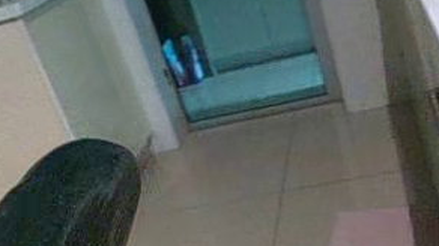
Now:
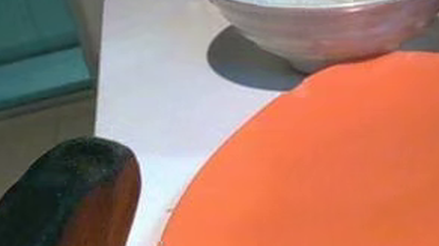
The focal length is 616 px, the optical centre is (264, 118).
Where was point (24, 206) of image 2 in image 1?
on the gripper
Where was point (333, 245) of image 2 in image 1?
out of view
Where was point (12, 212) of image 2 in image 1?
on the gripper
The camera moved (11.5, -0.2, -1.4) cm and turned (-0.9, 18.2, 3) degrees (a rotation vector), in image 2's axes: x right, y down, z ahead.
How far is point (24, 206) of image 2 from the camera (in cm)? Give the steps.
Match in image 1: it moves with the camera, so can't triangulate
Depth ≈ 7.4 cm
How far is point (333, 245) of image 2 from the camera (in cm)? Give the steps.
Match in image 1: out of view, so can't triangulate
Depth ≈ 22.7 cm
